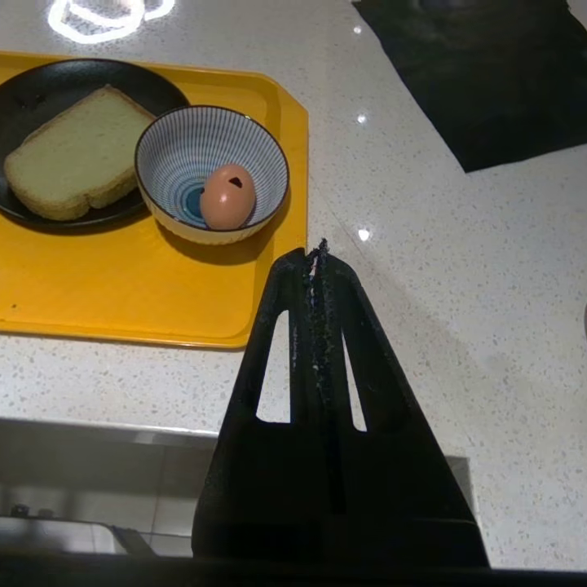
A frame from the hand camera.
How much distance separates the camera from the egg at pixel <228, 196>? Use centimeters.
about 36.3 cm
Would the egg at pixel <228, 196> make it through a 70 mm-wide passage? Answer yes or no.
yes
